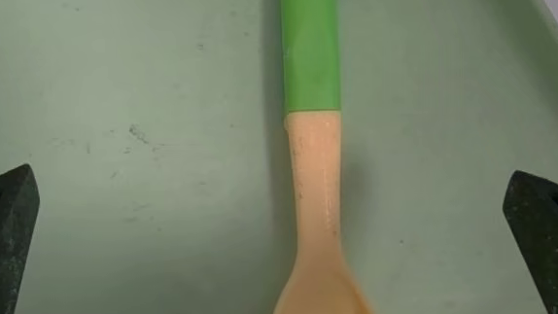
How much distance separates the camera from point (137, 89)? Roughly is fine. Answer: Around 0.17 m.
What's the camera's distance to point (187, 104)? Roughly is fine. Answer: Around 0.17 m.
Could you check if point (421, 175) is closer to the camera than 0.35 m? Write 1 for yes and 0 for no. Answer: 1
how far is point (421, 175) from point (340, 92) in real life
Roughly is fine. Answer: Around 0.03 m.
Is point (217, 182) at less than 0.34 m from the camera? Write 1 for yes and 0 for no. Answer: 1
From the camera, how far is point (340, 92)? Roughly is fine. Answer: Around 0.18 m.
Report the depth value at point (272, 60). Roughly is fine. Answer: Around 0.18 m.
